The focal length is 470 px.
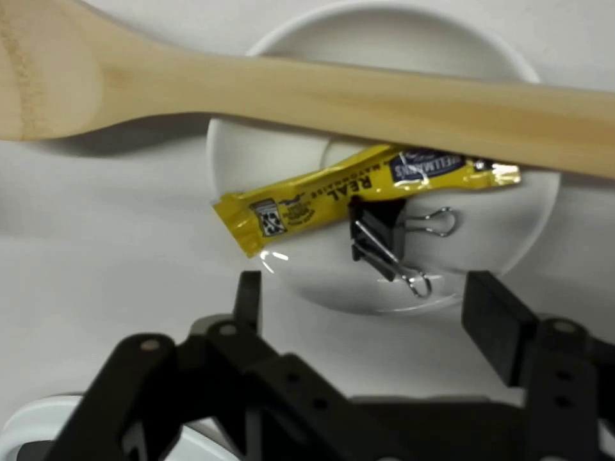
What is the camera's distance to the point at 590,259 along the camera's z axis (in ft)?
0.616

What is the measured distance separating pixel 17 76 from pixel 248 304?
116 mm

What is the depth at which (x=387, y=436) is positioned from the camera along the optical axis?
0.076 meters

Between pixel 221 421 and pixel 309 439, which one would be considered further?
pixel 221 421

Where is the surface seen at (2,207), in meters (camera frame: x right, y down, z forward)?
(-0.158, -0.012, 0.235)

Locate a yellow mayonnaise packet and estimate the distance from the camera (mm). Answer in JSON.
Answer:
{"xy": [309, 198], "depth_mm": 172}

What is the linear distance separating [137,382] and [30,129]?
0.400ft

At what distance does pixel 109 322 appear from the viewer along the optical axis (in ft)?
0.876

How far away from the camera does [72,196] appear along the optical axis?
221 millimetres

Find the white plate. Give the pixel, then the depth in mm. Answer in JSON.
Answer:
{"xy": [277, 150], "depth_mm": 176}

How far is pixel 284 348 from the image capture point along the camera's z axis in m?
0.249

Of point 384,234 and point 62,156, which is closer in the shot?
point 384,234

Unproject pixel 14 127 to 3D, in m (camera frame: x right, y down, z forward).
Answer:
(-0.110, -0.039, 0.171)

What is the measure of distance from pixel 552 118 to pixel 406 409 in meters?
0.092

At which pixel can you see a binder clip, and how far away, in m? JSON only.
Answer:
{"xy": [379, 237], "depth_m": 0.174}

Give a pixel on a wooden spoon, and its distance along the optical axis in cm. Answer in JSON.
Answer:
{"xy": [379, 106], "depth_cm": 14.3}

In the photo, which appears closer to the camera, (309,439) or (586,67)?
(309,439)

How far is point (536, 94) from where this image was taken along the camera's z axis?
0.135m

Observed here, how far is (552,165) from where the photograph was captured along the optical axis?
143mm

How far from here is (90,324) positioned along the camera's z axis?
0.272 m

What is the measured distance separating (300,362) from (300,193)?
0.082 m
